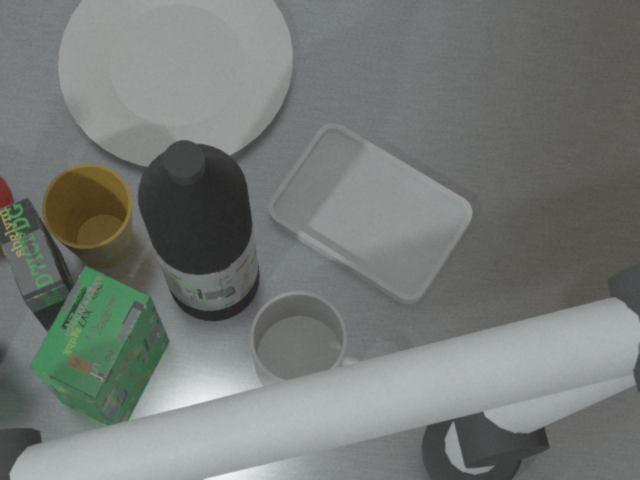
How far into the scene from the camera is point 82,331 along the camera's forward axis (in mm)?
1139

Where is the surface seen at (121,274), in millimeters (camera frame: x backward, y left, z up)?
(-1319, 190, -33)

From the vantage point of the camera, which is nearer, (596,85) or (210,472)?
(210,472)

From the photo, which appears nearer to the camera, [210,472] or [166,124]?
[210,472]

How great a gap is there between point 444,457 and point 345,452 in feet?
0.312

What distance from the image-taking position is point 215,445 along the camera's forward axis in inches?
36.47

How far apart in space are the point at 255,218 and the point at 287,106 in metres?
0.122

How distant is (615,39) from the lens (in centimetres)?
139.6

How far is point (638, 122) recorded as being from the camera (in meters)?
1.368

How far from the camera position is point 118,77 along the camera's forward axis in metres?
1.378

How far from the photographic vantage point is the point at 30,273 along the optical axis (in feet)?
3.776

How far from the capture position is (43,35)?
1.397 meters

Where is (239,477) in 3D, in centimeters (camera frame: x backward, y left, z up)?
(-126.0, 7.4, -21.7)

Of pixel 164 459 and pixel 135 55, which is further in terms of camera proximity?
pixel 135 55

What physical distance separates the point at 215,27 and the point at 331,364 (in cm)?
36.8

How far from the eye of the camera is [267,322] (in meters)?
1.274

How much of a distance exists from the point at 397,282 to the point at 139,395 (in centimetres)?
26.5
